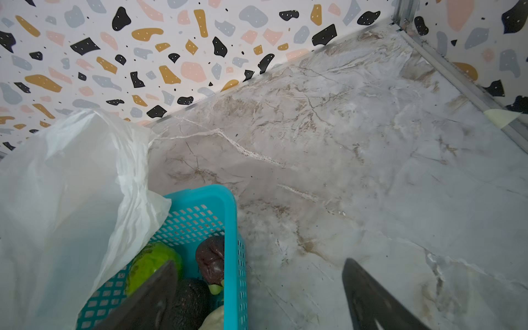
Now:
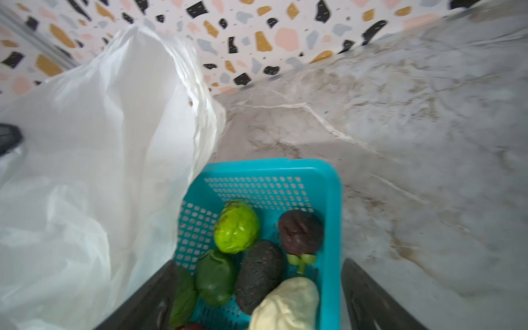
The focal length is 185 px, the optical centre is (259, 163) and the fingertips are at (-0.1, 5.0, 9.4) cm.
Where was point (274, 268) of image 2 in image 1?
[194, 306]
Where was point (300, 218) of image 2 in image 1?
[214, 244]
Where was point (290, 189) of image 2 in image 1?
[202, 217]
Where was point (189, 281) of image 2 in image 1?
out of view
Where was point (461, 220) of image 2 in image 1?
[340, 207]
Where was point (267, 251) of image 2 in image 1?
[185, 290]
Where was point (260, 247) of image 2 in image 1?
[180, 287]
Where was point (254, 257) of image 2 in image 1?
[173, 301]
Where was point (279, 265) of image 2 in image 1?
[201, 300]
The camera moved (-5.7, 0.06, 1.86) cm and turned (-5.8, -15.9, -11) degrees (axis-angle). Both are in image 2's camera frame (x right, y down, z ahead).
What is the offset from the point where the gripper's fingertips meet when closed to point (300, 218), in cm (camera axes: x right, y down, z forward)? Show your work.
Match in image 1: (214, 244)
Lens distortion: small
Without the rotation = (214, 244) rotated by (5.8, 15.9, 11) degrees = (255, 216)
Parallax in x = 255 - 300 = -45 px
Pixels from centre = 255 - 259 = -4 px
Depth = (focal length * move right - pixels from centre * move ahead) / parallax = (185 * (-5.7) - (-4) * 1.86) / (-45) = (-1054.5 - (-7.44)) / (-45) = -1047.06 / (-45) = 23.3 cm
Right of the camera ≈ 5.0 cm
Down from the camera ≈ 6.6 cm
From the fingertips = (right, down, depth) - fingertips = (5.0, 6.6, 23.3) - (-0.1, 5.0, 9.4) = (5.1, 1.6, 13.9) cm
Between the fingers? no
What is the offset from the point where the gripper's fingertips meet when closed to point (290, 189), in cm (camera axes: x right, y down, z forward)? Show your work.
Match in image 1: (202, 217)
Lens distortion: small
Without the rotation = (202, 217) rotated by (5.8, 15.9, 11) degrees = (249, 189)
Parallax in x = 249 - 290 = -41 px
Pixels from centre = 249 - 259 = -10 px
Depth = (focal length * move right - pixels from centre * move ahead) / parallax = (185 * (-5.7) - (-10) * 1.86) / (-41) = (-1054.5 - (-18.6)) / (-41) = -1035.9 / (-41) = 25.3 cm
Right of the camera ≈ 4.2 cm
Down from the camera ≈ 3.3 cm
From the fingertips = (right, down, depth) - fingertips = (4.2, 3.3, 25.3) - (-0.1, 5.0, 9.4) = (4.3, -1.7, 15.9) cm
Between the fingers? no
